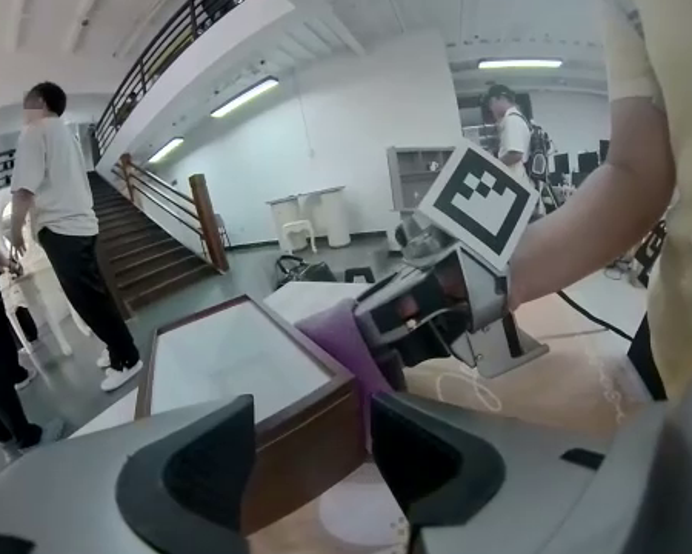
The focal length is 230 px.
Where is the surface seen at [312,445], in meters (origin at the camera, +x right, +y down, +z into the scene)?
(-0.015, 0.091, 0.108)

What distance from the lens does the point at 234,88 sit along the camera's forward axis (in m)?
2.55

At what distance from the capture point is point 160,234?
9.058 feet

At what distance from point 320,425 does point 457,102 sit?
3.28 metres

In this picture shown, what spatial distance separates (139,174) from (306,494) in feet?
15.54

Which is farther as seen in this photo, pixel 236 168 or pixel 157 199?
pixel 236 168

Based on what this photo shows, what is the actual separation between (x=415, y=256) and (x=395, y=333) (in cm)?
6.1

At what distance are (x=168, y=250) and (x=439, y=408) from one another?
11.422 ft

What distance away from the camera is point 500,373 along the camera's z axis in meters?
0.16

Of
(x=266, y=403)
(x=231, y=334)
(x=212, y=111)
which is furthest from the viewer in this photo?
(x=212, y=111)

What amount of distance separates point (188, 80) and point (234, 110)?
1.27 metres

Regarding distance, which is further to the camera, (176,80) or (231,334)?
(176,80)

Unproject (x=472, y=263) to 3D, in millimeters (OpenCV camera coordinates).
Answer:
(76, -8, 133)

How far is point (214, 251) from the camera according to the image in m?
2.60

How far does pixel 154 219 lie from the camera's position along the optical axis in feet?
9.70

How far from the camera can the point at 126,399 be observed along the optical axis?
212 millimetres

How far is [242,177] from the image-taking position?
348.2 centimetres

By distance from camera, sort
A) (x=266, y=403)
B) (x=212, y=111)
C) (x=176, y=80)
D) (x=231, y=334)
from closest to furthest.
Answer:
(x=266, y=403)
(x=231, y=334)
(x=176, y=80)
(x=212, y=111)

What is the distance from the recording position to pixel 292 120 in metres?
2.89

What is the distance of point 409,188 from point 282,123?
2.13 m

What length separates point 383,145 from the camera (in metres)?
2.71

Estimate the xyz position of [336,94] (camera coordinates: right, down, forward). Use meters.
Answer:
(-0.064, -2.366, 2.590)

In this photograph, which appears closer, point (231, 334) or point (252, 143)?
point (231, 334)
